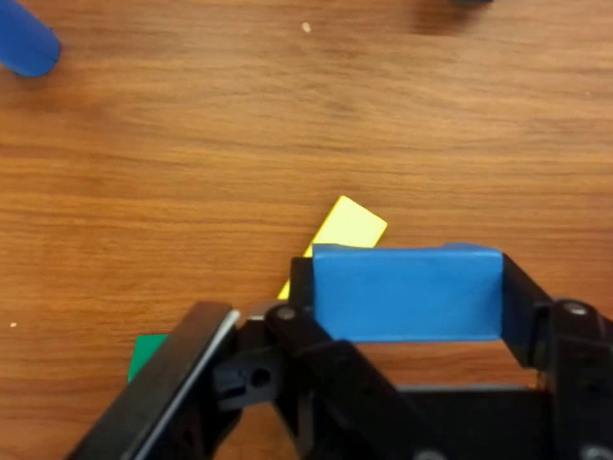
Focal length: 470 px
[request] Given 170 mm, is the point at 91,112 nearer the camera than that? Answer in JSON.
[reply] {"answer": false}
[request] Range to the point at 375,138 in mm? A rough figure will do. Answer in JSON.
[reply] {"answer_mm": 267}
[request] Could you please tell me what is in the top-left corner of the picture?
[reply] It is a blue, cylinder-shaped object that is partly out of view.
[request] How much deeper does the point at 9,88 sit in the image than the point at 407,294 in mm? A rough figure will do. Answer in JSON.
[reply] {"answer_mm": 114}
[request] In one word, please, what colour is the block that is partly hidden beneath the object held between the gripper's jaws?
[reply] Yellow
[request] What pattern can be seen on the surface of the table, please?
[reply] Brown wood grain
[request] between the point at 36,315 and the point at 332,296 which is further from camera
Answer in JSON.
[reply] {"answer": "point at 36,315"}
